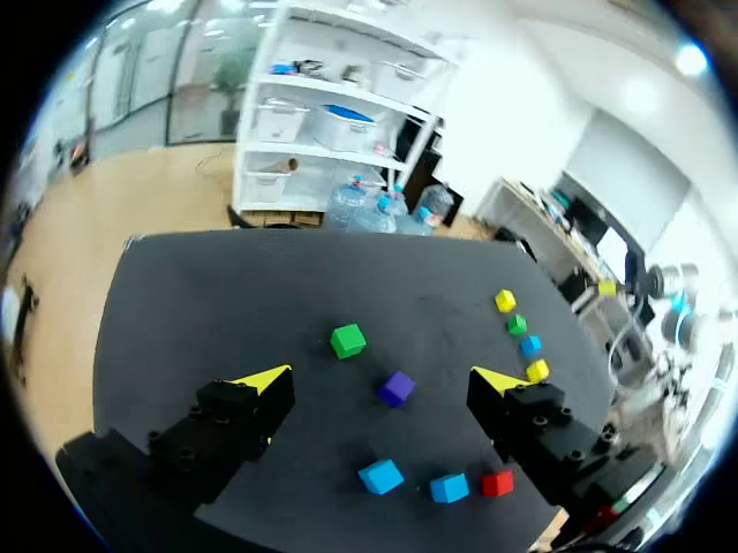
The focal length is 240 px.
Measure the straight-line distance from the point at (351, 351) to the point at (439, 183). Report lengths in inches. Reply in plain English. Roughly 94.3 inches in a straight line.
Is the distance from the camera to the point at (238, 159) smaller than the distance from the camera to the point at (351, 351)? no
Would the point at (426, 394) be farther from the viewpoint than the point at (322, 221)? no
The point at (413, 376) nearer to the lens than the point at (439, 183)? yes
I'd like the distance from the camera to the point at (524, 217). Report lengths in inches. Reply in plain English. I'd estimate 115.8 inches.
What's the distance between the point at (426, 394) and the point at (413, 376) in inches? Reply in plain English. approx 1.2 inches
